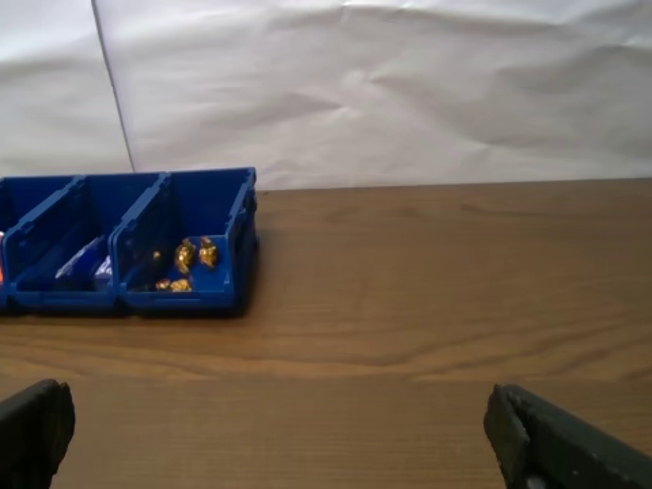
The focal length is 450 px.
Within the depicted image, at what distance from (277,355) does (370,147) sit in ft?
1.101

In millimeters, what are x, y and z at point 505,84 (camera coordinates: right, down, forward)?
(214, -191, 554)

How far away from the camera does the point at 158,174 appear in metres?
0.470

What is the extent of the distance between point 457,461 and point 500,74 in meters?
0.450

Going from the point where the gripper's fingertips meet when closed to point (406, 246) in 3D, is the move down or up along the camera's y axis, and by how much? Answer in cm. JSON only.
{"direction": "up", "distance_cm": 2.9}

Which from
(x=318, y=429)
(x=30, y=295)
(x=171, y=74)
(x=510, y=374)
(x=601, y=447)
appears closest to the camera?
(x=601, y=447)

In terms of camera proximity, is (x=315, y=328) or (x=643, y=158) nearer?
(x=315, y=328)

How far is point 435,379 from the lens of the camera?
1.058ft

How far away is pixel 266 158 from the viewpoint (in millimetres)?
587

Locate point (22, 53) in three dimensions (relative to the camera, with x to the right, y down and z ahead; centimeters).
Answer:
(-37.4, -23.6, 51.4)

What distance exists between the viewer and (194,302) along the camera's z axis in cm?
35.7

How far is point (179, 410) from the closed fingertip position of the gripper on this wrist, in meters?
0.234

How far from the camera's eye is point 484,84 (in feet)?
1.813

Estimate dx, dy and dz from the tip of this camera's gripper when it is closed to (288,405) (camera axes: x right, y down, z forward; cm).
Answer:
(-1.7, 7.9, 20.3)

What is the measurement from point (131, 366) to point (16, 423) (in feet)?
0.925

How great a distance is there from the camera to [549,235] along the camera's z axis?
498 mm

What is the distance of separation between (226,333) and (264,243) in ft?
0.492

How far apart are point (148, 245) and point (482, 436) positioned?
30.9 cm

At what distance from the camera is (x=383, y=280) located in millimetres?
428

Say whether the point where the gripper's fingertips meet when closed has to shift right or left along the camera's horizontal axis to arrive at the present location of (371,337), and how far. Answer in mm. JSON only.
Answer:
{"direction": "right", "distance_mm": 45}

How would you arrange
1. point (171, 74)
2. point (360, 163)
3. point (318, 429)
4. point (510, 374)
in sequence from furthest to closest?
point (360, 163), point (171, 74), point (510, 374), point (318, 429)

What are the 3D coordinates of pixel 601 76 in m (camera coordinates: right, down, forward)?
(0.322, -0.197, 0.554)

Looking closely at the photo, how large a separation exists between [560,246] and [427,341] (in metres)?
0.214

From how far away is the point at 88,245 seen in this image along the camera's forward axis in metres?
0.427

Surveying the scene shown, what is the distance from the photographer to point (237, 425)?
11.28 inches

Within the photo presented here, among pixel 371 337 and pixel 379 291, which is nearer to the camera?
pixel 371 337

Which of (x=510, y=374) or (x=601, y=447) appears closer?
(x=601, y=447)
